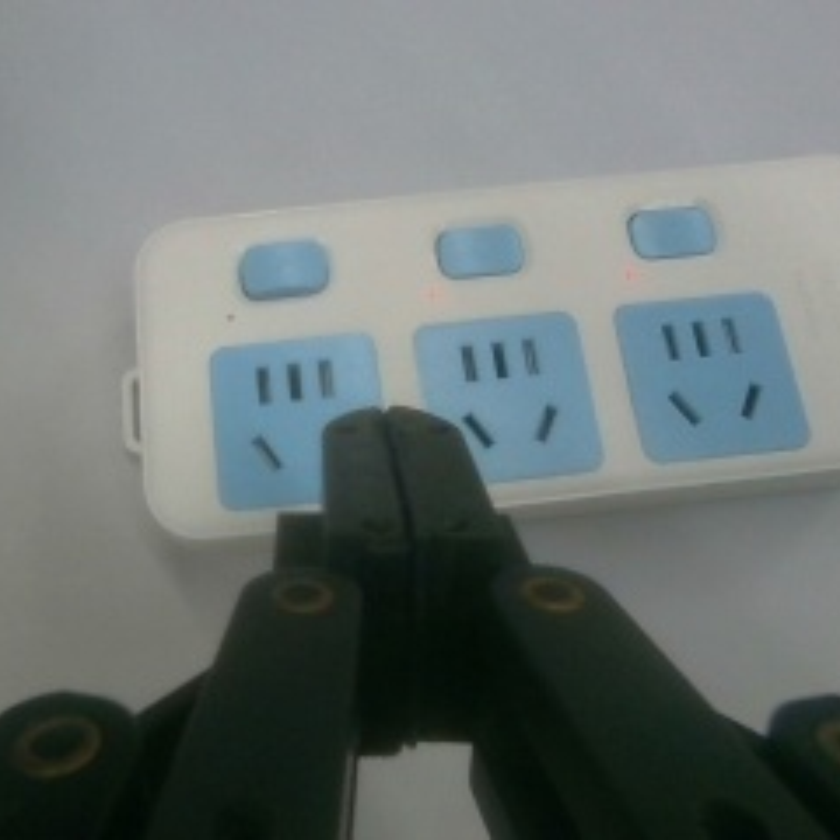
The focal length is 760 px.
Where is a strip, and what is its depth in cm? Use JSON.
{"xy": [803, 264], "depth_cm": 16.1}
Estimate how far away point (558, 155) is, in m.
0.204
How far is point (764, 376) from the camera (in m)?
0.154
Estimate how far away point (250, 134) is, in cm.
20.6
